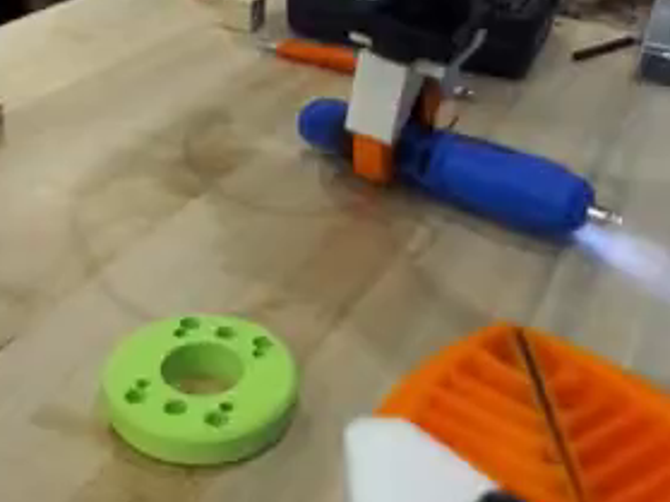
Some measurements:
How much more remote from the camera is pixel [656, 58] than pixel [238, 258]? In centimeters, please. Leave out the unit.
29.5
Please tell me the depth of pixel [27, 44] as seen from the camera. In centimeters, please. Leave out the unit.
77.6
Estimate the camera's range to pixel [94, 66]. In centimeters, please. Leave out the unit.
74.7
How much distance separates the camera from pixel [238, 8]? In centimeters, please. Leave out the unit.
88.4
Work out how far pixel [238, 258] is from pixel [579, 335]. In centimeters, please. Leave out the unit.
19.8
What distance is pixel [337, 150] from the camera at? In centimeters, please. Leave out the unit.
61.2
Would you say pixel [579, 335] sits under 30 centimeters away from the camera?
nope
